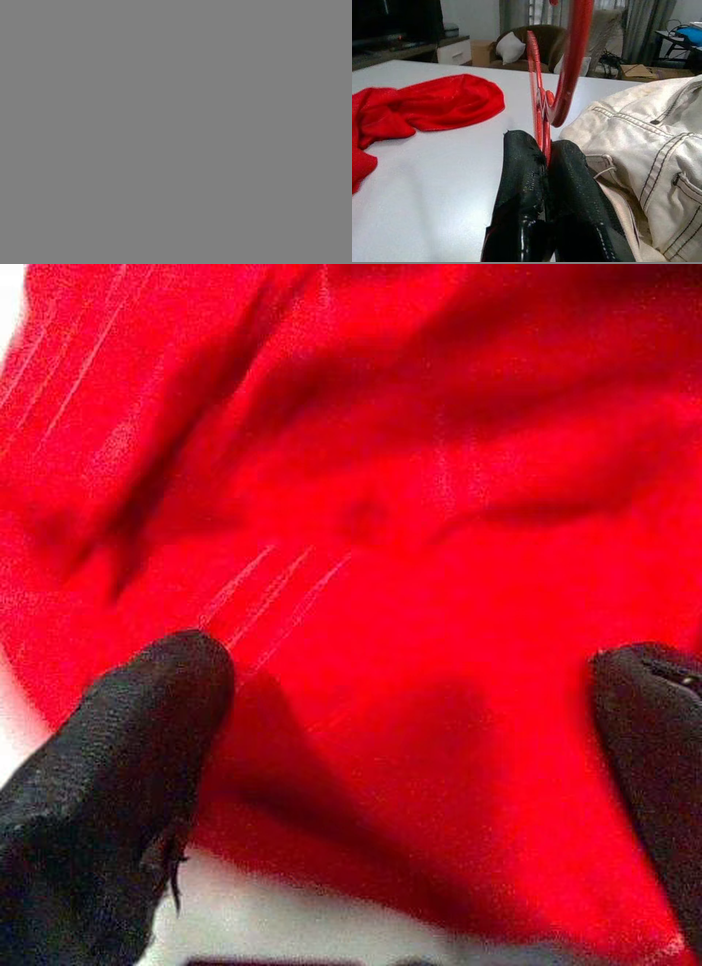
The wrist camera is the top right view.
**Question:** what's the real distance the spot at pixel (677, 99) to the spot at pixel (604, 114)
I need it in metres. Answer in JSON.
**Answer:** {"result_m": 0.08}

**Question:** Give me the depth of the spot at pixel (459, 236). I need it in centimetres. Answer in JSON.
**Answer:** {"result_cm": 23}

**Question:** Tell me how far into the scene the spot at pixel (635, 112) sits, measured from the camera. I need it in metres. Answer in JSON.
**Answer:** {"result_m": 0.25}

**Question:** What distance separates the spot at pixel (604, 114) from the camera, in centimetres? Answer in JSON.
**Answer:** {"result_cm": 29}

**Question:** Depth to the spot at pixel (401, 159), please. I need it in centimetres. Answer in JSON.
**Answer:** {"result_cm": 33}

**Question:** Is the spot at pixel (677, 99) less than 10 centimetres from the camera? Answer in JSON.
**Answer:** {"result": false}

